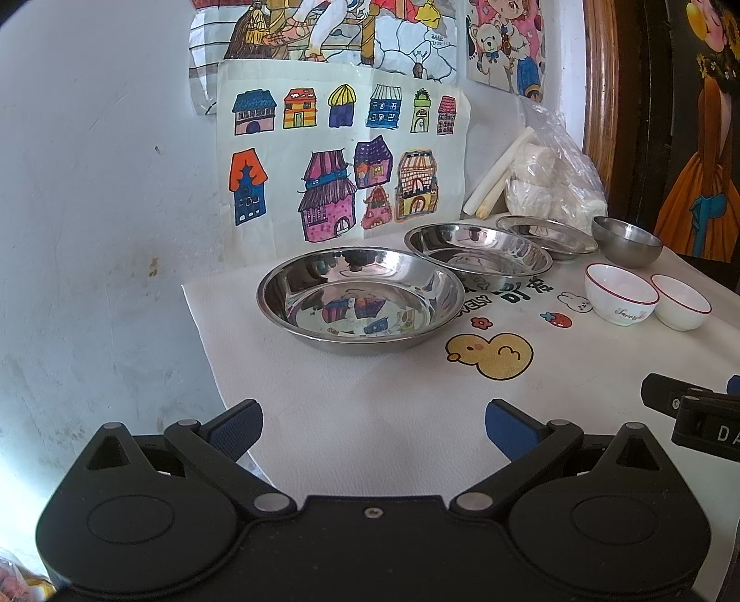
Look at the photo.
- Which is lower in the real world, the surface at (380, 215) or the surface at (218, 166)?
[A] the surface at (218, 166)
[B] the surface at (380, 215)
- B
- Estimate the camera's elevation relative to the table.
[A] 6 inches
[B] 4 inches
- A
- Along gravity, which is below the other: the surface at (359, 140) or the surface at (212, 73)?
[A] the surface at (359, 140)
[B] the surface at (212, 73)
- A
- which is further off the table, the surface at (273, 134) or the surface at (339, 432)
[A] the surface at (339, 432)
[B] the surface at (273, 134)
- B
